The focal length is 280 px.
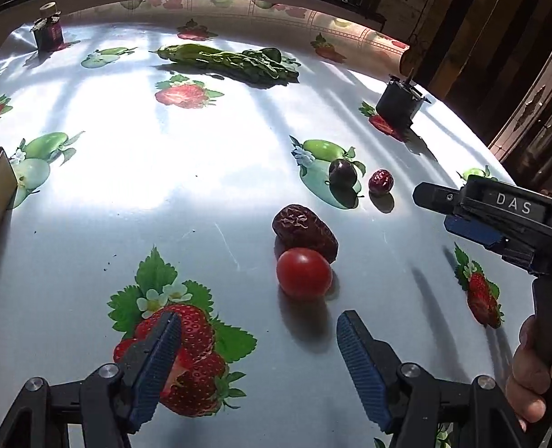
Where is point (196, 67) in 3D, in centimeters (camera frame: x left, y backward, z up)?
(10.2, -31.9, 21.1)

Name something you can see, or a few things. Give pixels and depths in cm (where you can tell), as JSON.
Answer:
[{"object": "dark plum", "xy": [341, 171], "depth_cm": 22.1}, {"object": "small dark jar", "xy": [48, 28]}, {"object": "red cherry tomato", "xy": [304, 273], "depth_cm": 14.6}, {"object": "large wrinkled red date", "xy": [304, 226], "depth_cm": 16.5}, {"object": "small red date", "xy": [380, 181], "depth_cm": 23.1}, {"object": "leafy green vegetable", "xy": [232, 59], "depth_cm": 31.5}]

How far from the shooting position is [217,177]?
20.2 cm

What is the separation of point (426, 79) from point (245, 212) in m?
1.41

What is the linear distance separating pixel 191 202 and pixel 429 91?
4.565 ft

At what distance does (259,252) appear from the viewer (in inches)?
6.83

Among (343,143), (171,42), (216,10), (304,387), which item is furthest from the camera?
(216,10)

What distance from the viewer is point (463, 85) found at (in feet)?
3.19

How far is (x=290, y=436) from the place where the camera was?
0.364ft

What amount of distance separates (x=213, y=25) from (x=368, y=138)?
15.11 inches

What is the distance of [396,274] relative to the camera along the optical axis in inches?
7.65

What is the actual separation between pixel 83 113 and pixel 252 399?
28.5 centimetres

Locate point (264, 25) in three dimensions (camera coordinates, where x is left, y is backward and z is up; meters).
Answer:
(0.017, -0.452, 0.397)

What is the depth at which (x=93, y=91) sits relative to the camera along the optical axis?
0.24m

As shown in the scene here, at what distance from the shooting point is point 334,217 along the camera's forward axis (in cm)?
21.1

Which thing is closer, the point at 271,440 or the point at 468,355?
the point at 271,440

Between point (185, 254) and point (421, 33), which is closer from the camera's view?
point (185, 254)

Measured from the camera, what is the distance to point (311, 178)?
0.754ft
